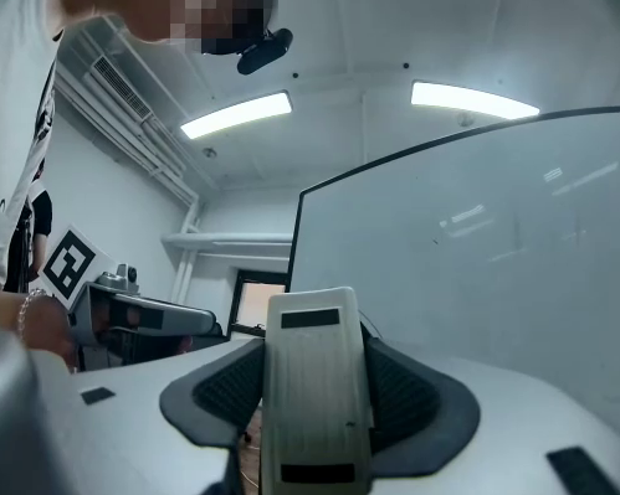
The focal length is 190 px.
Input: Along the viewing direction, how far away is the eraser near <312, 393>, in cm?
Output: About 7.5 cm.
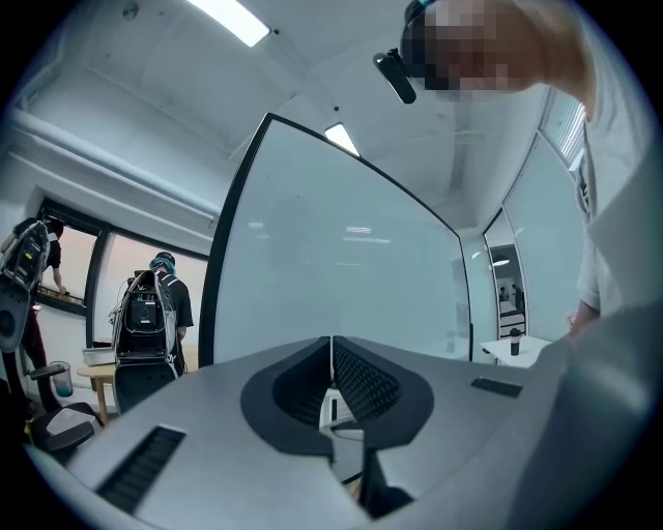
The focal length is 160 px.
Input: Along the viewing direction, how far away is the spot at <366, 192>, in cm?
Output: About 39.6 cm.
